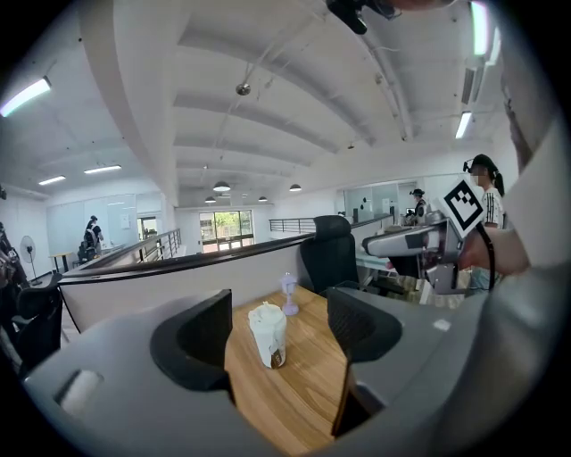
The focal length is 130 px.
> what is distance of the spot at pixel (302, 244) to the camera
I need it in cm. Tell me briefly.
84.5 centimetres.
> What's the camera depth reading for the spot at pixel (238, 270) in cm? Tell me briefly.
Looks like 62.1 centimetres.
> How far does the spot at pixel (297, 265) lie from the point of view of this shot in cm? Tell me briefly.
85.0 centimetres, roughly.
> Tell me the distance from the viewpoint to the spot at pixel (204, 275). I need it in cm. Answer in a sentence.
It's roughly 52.7 centimetres from the lens.
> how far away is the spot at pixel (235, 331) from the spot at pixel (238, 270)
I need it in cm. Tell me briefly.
About 27.3 centimetres.
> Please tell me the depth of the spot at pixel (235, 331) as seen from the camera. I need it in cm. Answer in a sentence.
The spot at pixel (235, 331) sits about 43.3 centimetres away.
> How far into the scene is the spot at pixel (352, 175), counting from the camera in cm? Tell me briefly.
481.6 centimetres or so.
